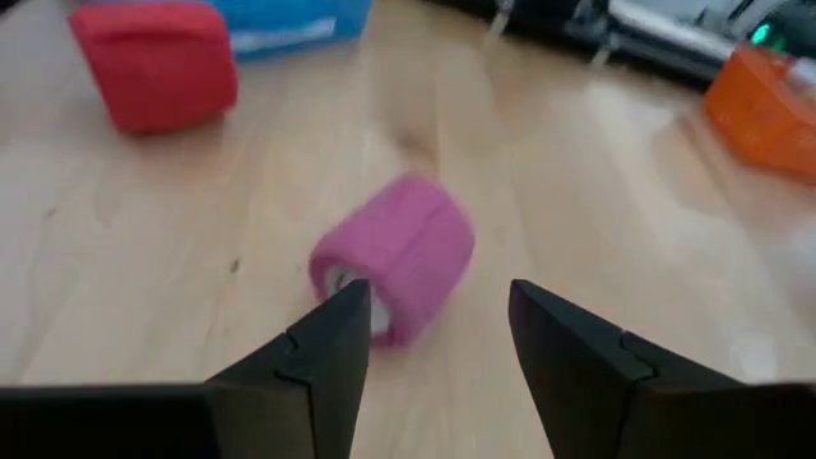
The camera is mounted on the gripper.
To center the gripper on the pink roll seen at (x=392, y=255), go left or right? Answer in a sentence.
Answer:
In this image, the pink roll seen at (x=392, y=255) sits on the gripper's left.
